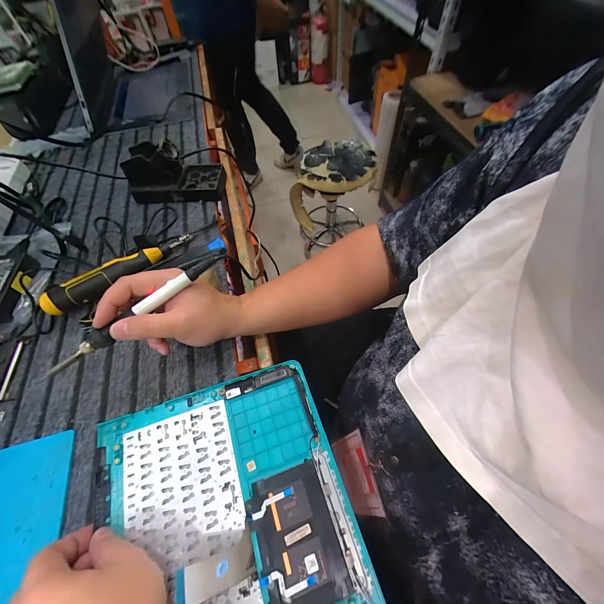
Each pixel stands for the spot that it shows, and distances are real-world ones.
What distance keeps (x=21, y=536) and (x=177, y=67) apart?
1.15 metres

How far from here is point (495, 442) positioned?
18.1cm

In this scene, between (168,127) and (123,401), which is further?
(168,127)

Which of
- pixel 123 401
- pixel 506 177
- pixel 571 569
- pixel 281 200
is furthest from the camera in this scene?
pixel 281 200

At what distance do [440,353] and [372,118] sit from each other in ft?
7.35

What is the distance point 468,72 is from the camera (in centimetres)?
100.5

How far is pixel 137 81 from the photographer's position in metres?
0.85

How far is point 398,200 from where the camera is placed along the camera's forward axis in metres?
1.41

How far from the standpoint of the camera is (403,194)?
4.579 feet

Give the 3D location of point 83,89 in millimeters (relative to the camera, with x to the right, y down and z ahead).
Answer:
(-474, -462, 582)

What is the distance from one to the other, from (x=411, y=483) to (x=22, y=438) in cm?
43.8

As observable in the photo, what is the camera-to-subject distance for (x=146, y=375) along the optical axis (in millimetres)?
337

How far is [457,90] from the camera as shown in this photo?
97.9cm

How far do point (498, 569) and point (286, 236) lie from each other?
1.43 m

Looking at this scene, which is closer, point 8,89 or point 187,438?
point 187,438

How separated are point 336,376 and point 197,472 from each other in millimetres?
296

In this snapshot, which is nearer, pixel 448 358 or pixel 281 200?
pixel 448 358

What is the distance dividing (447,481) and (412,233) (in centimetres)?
25.6

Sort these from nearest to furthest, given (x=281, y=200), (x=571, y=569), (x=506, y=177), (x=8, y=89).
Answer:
(x=571, y=569) → (x=506, y=177) → (x=8, y=89) → (x=281, y=200)

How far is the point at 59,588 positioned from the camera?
18.1 cm

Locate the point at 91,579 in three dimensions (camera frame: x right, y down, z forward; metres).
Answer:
(-0.147, 0.194, 0.187)

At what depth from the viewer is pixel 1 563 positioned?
24.9cm

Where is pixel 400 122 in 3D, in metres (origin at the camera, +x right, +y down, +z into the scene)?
(0.465, -0.848, 1.267)
